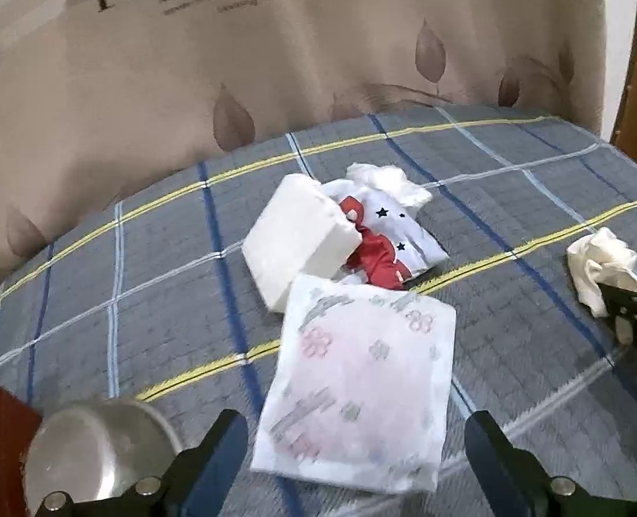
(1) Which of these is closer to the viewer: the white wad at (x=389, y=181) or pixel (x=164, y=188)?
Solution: white wad at (x=389, y=181)
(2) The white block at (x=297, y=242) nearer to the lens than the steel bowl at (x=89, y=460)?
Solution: nope
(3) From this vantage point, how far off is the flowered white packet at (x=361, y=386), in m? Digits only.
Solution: 0.15
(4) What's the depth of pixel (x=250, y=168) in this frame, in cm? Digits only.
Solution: 37
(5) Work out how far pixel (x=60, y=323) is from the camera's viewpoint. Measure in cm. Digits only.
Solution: 27
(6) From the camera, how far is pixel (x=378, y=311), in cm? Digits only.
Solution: 16
